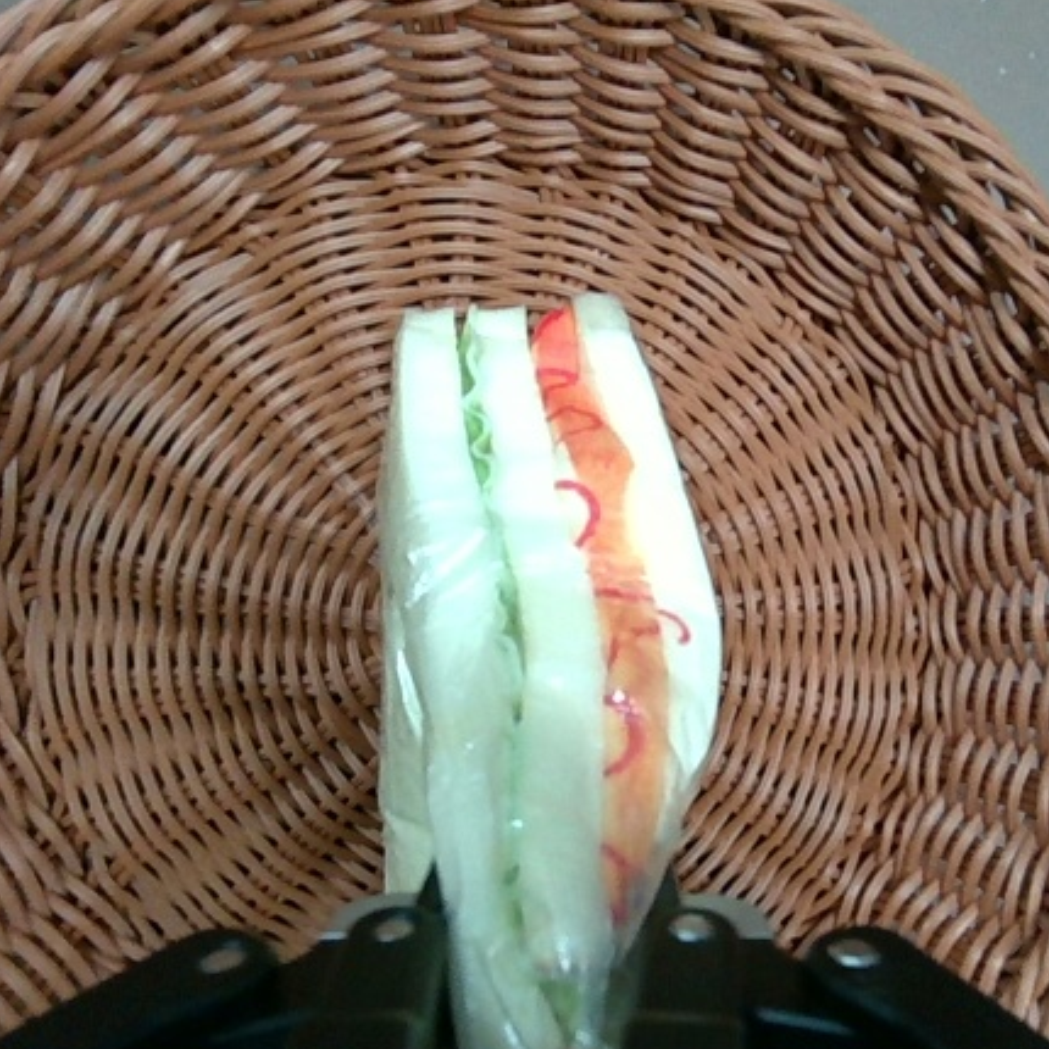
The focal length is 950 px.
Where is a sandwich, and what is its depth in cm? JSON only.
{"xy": [547, 735], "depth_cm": 13.6}
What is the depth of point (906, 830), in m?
0.233
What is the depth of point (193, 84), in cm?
19.2
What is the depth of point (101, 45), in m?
0.177
